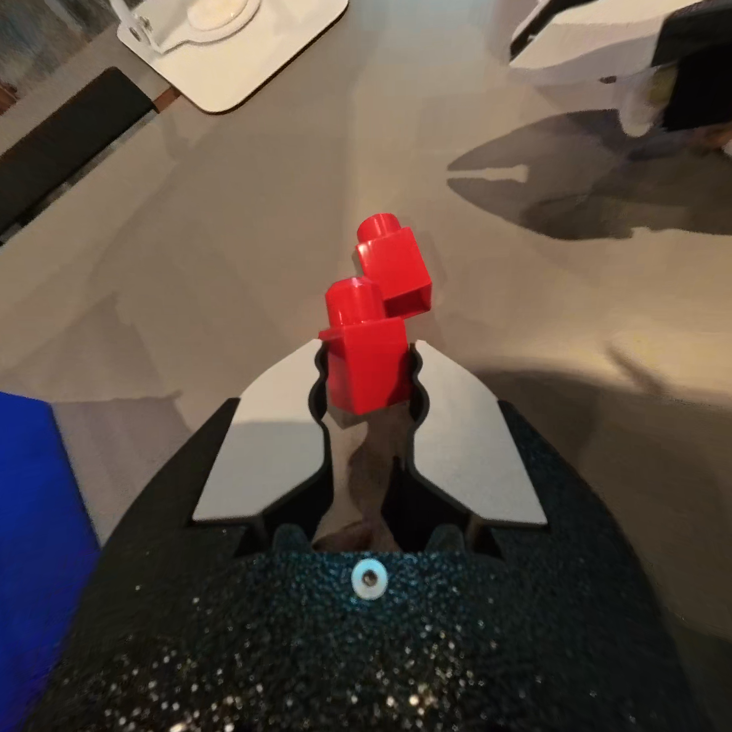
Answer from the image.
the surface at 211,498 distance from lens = 6.5 cm
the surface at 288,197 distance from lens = 22.8 cm
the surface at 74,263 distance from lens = 25.2 cm
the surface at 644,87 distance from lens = 13.1 cm
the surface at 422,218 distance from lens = 20.2 cm
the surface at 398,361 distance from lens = 13.5 cm
